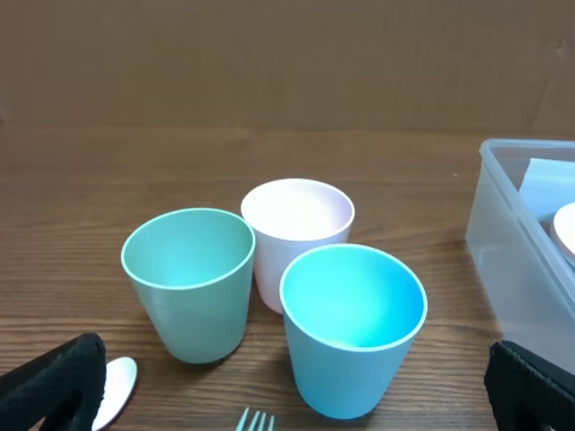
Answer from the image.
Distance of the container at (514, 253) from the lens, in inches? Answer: Around 10.3in.
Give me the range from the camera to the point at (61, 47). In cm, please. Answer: Estimated at 52.6cm.
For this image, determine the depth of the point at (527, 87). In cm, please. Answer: Estimated at 55.1cm.
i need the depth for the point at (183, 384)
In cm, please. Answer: Roughly 25.0cm from the viewpoint.
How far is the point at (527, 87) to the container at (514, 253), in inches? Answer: Straight line: 16.0in.
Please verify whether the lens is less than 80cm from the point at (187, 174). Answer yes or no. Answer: yes
